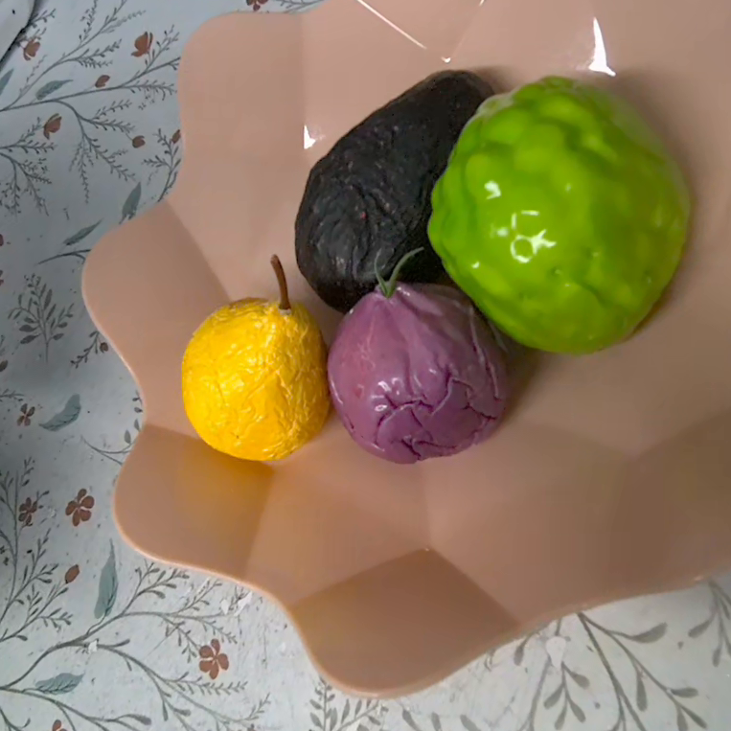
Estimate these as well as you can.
> From the camera's view, which side of the purple fruit @ 414,354 should I push, left or right, to slide it toward the yellow lemon?
Right.
> If I push the salmon-pink fruit bowl @ 631,482 from its left side, will it move toward the centre or away from the centre of the photo?
Away from the centre.
> If the arm on the image's right takes whichever of the two is further right, which does it take, the yellow lemon or the purple fruit @ 414,354?
The purple fruit.
